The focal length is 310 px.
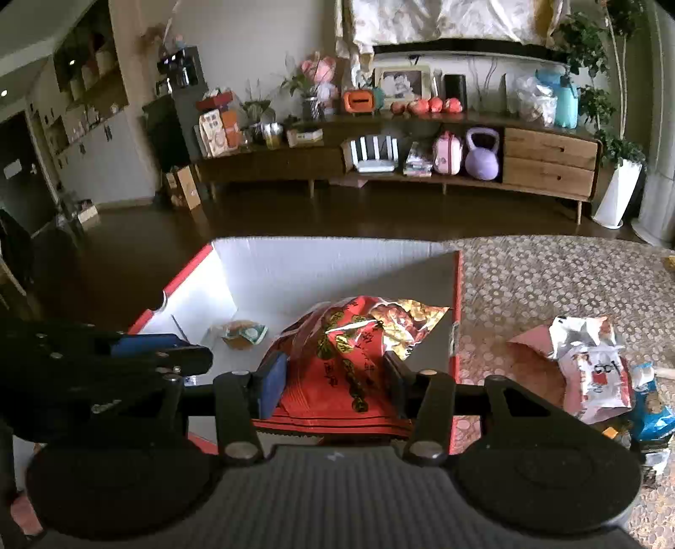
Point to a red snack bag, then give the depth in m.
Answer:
[342,363], 0.129 m

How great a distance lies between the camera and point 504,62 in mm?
1222

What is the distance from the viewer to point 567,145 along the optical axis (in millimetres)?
1076

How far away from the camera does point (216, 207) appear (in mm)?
2145

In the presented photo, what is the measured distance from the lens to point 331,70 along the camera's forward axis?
1584 millimetres

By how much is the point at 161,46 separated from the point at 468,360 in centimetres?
284.6

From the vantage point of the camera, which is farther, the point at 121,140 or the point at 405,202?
the point at 121,140

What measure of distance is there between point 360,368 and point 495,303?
29.4cm

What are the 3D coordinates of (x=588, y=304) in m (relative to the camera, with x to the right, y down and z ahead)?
(0.336, 0.029, 0.316)

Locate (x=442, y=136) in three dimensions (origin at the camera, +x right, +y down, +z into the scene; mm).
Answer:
(555, -741, 1421)

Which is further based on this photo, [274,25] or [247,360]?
[274,25]

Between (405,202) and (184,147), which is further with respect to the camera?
(184,147)

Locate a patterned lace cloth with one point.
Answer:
(549, 279)

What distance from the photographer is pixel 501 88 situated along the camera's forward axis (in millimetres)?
1332

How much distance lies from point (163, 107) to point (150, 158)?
2.135 feet

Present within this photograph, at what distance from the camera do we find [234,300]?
0.407 meters

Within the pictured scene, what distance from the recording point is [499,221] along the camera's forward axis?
1393mm

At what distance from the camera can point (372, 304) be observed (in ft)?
0.488

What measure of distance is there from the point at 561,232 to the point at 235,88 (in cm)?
230.6
